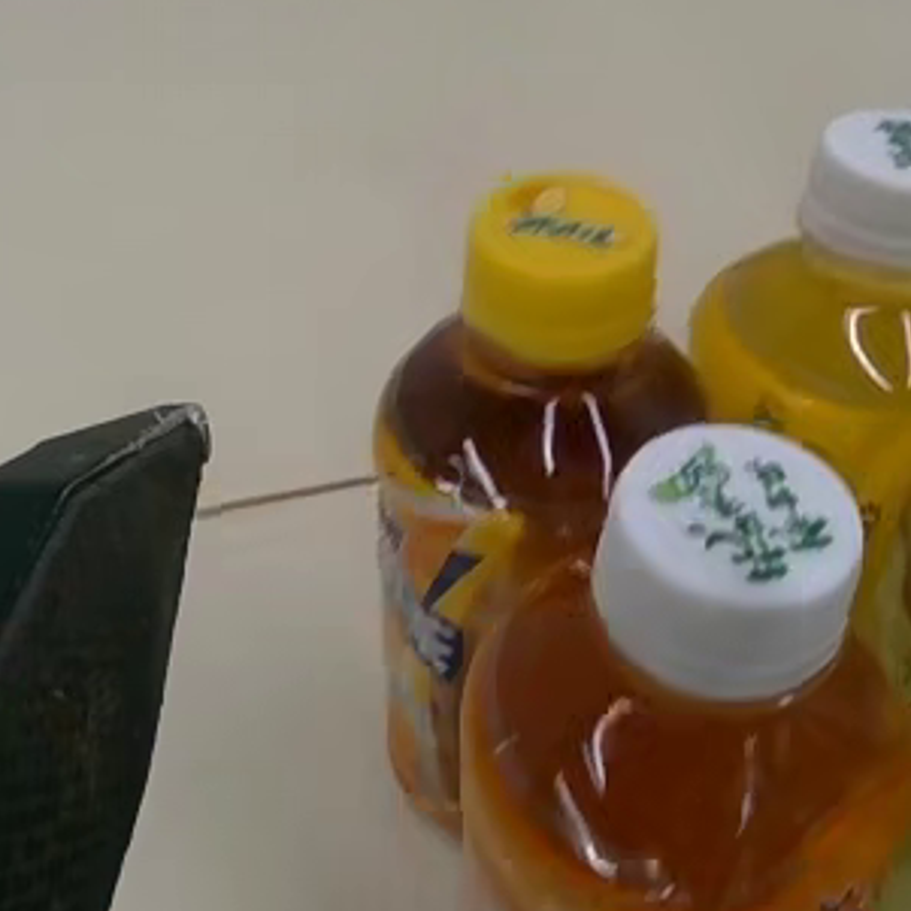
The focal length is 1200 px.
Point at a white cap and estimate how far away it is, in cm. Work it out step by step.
Pixel: (730, 546)
Edges: (690, 695), (765, 433)
Size in the image = sqrt((765 - 690)^2 + (695 - 433)^2) = 273 px
Physical size ≈ 3.2 cm
Distance = focal length * physical size / size in the image = 1200 * 3.2 / 273 = 14.1 cm
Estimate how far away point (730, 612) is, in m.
0.126
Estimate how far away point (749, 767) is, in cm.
14.2
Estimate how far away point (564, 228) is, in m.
0.181
